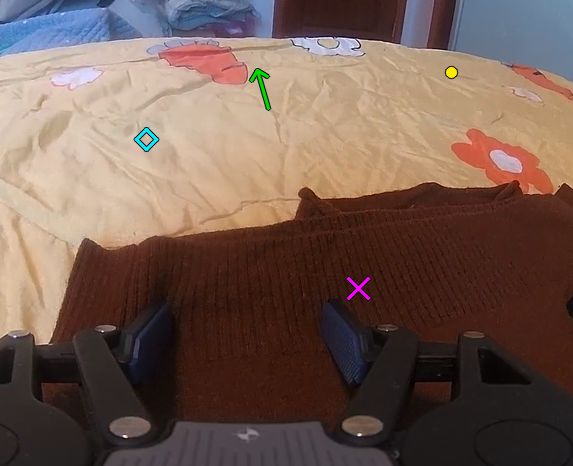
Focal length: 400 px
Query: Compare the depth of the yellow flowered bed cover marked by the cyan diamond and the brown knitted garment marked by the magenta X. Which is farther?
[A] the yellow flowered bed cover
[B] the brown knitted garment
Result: A
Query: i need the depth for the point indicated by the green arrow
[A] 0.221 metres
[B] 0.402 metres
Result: B
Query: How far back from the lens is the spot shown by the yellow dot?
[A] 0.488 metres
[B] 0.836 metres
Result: A
